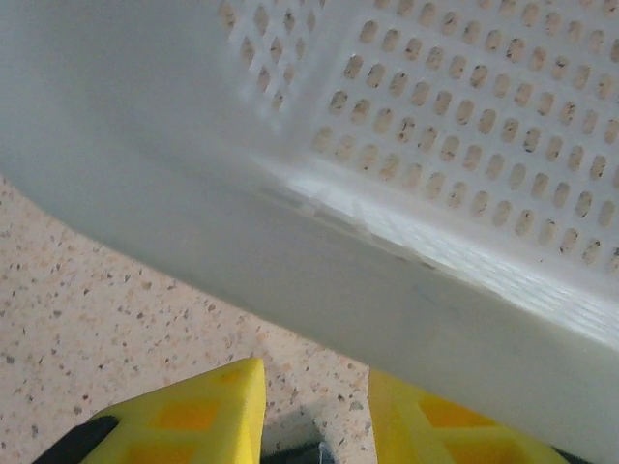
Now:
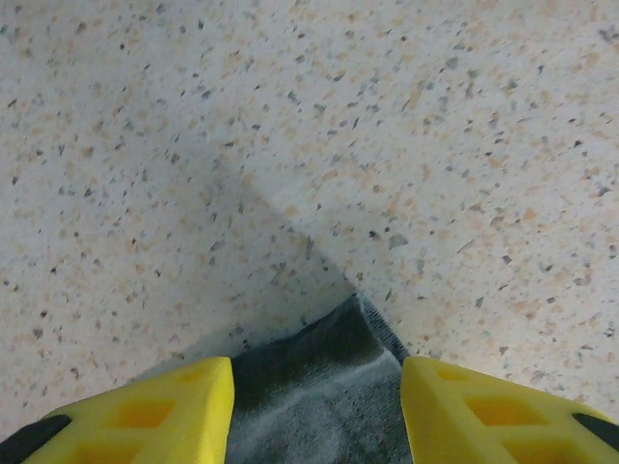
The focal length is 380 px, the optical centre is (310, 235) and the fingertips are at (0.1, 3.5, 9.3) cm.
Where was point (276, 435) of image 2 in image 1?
out of view
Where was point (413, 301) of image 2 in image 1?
[357, 450]
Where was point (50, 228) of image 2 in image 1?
[105, 334]
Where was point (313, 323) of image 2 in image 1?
[284, 449]
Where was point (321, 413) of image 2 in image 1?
out of view
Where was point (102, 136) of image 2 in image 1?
[160, 276]
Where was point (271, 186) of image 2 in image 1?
[276, 346]
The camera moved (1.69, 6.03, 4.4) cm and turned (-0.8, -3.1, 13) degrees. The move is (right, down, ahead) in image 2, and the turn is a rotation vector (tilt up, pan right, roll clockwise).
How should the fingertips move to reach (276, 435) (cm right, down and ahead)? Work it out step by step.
Same point in image 1: out of view, so can't triangulate
Depth ≈ 10.8 cm
Right of the camera = (x - centre x) * depth / focal length = (276 - 310) * 10.8 / 380 = -1.0 cm
Down from the camera = (y - centre y) * depth / focal length = (435 - 235) * 10.8 / 380 = 5.7 cm
Offset = (right, down, depth) - fingertips = (-1.0, 5.7, 10.8) - (0.1, 3.5, 9.3) = (-1.1, 2.2, 1.5) cm
Between the fingers? no
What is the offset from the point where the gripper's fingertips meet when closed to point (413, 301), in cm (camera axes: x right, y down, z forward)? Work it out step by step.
Same point in image 1: (357, 450)
Lens distortion: small
Without the rotation = (357, 450) rotated by (0.8, 3.1, -13) degrees = (424, 427)
Parallax in y = 427 - 301 = 126 px
Pixels from centre = 427 - 235 = 192 px
Depth = (focal length * move down - pixels from centre * move ahead) / parallax = (380 * 6.03 - 192 * 4.4) / 126 = (2291.4 - 844.8) / 126 = 1446.6 / 126 = 11.5 cm
Right of the camera = (x - centre x) * depth / focal length = (413 - 310) * 11.5 / 380 = 3.1 cm
Down from the camera = (y - centre y) * depth / focal length = (301 - 235) * 11.5 / 380 = 2.0 cm
Offset = (right, down, depth) - fingertips = (3.1, 2.0, 11.5) - (0.1, 3.5, 9.3) = (3.0, -1.5, 2.2) cm
Between the fingers? no
